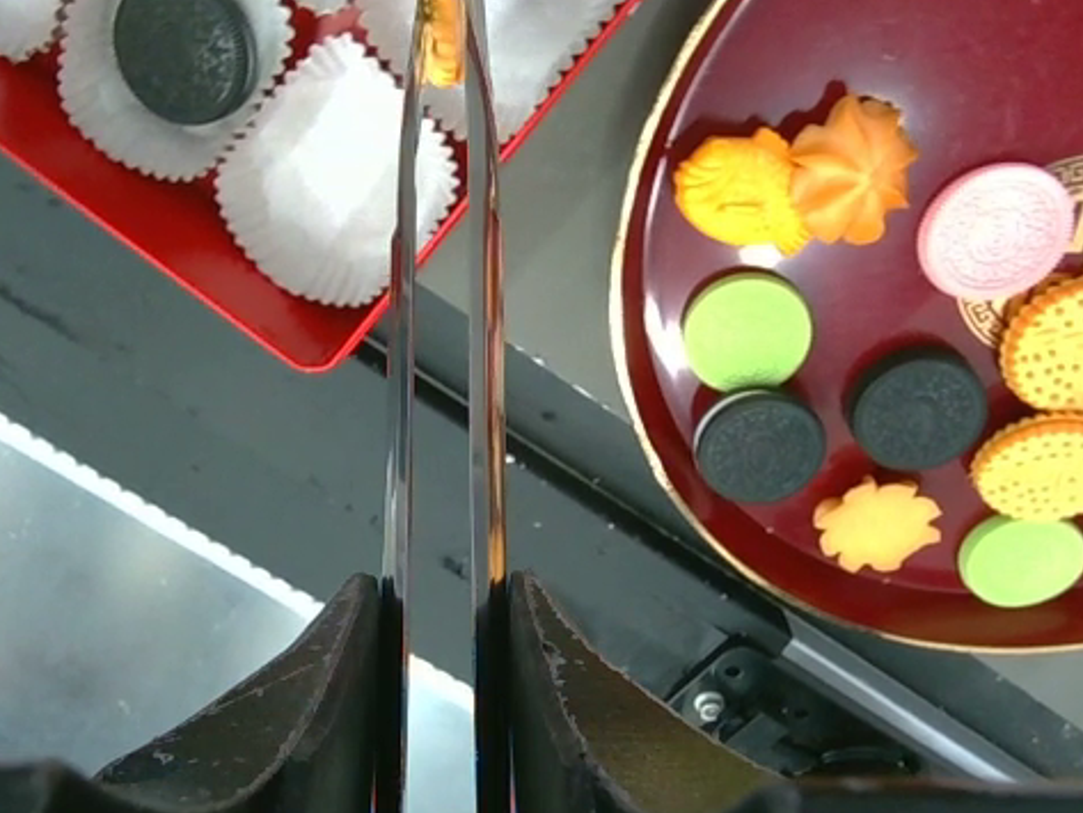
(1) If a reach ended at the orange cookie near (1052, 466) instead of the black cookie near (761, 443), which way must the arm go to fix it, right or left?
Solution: left
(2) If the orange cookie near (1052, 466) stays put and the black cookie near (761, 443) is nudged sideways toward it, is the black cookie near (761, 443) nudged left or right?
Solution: right
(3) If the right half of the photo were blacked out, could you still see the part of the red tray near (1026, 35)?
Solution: no
